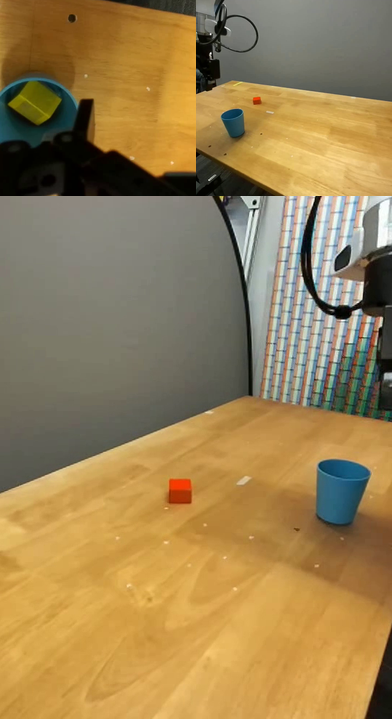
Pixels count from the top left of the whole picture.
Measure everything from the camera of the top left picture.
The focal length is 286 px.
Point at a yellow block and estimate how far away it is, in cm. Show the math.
Pixel: (36, 101)
Edge pixels: (20, 90), (52, 114)
Size in the image = √((52 − 20)² + (114 − 90)²) = 40 px
True size ≈ 4.2 cm
Depth = focal length × true size ÷ size in the image = 286 × 4.2 ÷ 40 = 30.0 cm
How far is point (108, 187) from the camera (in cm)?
8.4
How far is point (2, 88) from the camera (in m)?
0.32
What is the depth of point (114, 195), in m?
0.08
